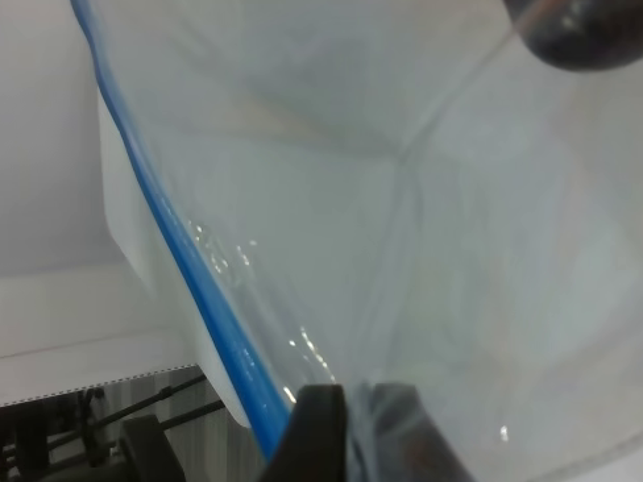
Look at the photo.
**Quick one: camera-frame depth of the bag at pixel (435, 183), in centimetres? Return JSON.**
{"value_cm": 30.7}

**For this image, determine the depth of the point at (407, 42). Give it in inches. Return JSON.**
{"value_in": 12.3}

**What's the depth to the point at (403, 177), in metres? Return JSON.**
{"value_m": 0.321}

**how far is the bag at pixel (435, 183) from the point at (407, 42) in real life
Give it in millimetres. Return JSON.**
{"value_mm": 56}

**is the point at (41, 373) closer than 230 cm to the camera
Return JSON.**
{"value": true}

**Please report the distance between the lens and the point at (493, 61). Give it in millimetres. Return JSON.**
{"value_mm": 275}

